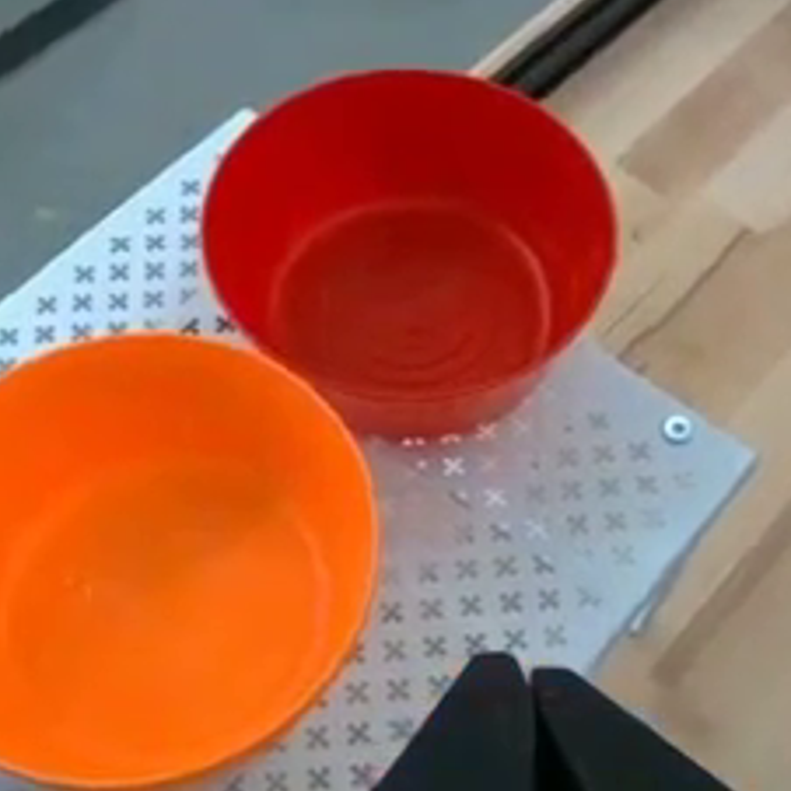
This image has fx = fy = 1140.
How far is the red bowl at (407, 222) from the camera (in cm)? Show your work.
True span ≈ 11.3 cm
Edges: (266, 117), (558, 356)
Span in the image = √((558 − 266)² + (356 − 117)²) = 377 px
Distance from the camera = focal length × true span ÷ span in the image = 1140 × 11.3 ÷ 377 = 34.2 cm
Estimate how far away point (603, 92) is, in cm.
59.8
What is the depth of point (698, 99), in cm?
59.9
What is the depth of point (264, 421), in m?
0.30
